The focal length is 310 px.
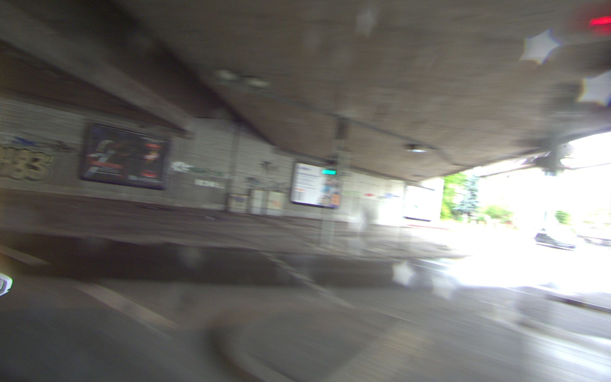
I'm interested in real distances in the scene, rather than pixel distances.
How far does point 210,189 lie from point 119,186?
458 centimetres

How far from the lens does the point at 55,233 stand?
732 cm

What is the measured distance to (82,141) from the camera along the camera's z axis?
1536cm

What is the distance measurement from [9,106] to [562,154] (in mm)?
19637

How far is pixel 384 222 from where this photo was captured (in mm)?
24990

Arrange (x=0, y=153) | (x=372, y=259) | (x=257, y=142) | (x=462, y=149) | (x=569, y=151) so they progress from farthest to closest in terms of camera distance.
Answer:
1. (x=257, y=142)
2. (x=0, y=153)
3. (x=462, y=149)
4. (x=372, y=259)
5. (x=569, y=151)

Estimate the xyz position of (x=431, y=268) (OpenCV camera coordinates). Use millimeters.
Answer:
(3502, 1867, 8800)

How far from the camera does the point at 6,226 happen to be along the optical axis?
7242 mm

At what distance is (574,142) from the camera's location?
184 inches

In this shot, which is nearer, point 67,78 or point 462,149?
point 67,78

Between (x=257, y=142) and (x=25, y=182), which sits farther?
(x=257, y=142)

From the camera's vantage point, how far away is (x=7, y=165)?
46.0 ft

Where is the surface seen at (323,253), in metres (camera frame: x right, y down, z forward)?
(0.50, 1.55, 9.42)

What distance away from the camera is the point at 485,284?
758 centimetres

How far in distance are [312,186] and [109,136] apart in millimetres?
12079

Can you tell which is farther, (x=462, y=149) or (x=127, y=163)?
(x=127, y=163)

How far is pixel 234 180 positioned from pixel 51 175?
28.8 feet

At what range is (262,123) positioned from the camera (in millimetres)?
13585

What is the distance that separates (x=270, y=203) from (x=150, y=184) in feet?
22.4

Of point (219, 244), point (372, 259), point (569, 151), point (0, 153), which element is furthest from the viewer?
point (0, 153)

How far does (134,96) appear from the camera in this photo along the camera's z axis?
12.9 m

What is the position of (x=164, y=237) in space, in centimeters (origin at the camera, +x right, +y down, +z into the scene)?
(-365, 93, 801)

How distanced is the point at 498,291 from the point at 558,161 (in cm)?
345
